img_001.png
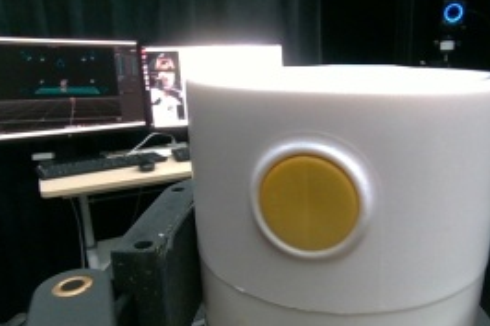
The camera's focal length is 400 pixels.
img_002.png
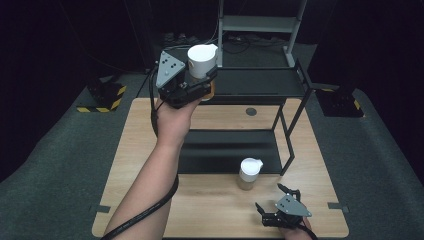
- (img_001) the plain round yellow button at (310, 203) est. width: 16 millimetres
